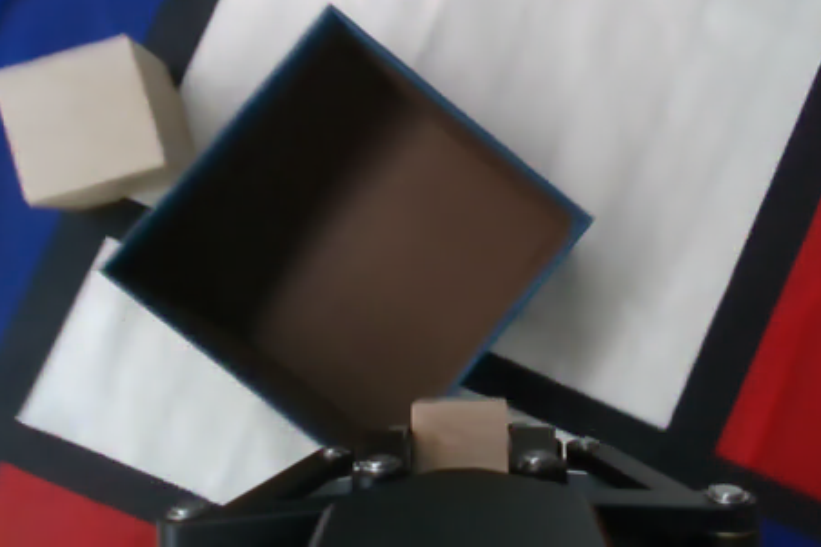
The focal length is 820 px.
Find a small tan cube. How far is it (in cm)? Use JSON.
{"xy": [88, 100], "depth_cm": 35.0}
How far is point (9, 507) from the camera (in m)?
0.396
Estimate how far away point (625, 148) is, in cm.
42.4
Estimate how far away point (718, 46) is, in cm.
43.0
